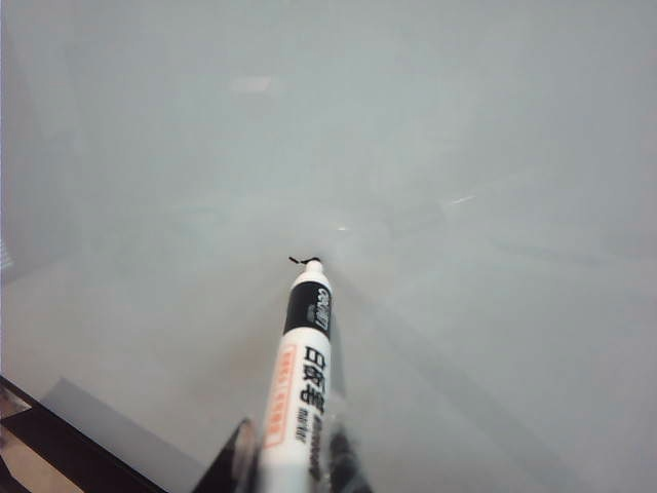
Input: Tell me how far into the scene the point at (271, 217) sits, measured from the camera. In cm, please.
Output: The camera is 19.6 centimetres from the point at (271, 217).
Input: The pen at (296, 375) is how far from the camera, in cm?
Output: I'd say 11.3 centimetres.
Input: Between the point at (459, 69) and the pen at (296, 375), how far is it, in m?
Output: Just about 0.097 metres.
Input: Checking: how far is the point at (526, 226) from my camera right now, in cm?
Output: It's about 14.0 centimetres away.
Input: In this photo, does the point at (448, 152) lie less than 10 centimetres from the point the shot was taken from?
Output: no
